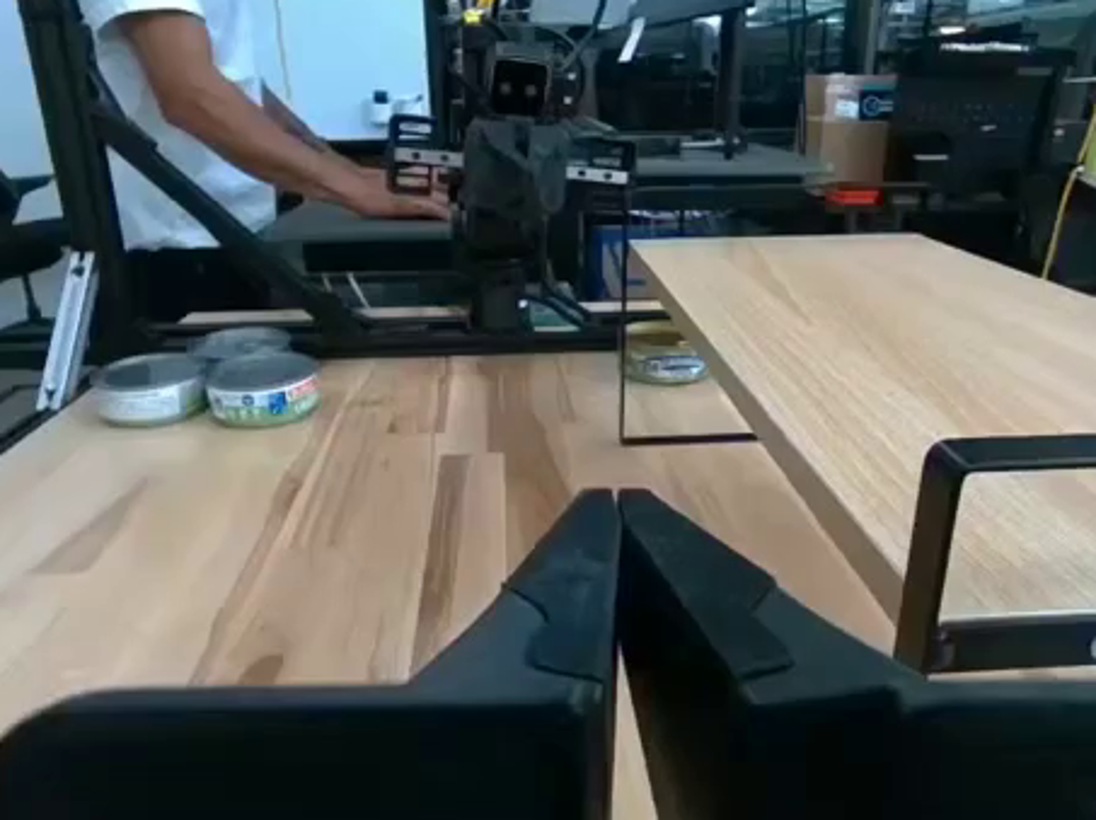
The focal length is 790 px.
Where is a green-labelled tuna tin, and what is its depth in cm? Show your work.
Position in the image: (262, 385)
Opposite edges: (209, 390), (318, 390)
Apparent size = 318 - 209 = 109 px
Physical size ~ 8.1 cm
Depth = focal length * physical size / apparent size = 790 * 8.1 / 109 = 58.7 cm
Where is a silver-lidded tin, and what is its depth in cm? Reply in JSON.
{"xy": [151, 385], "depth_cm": 60.4}
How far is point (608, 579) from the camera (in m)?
0.077
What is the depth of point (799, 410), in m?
0.251
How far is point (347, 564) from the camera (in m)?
0.427
